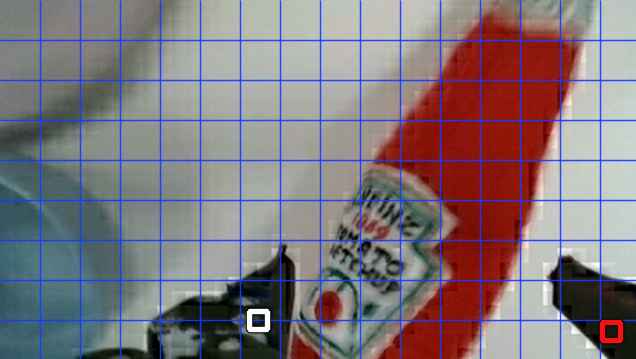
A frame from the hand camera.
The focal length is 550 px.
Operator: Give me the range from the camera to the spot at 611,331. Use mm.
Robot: 139 mm
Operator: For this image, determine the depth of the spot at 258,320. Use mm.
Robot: 114 mm
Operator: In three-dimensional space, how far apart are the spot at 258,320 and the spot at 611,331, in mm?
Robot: 90 mm
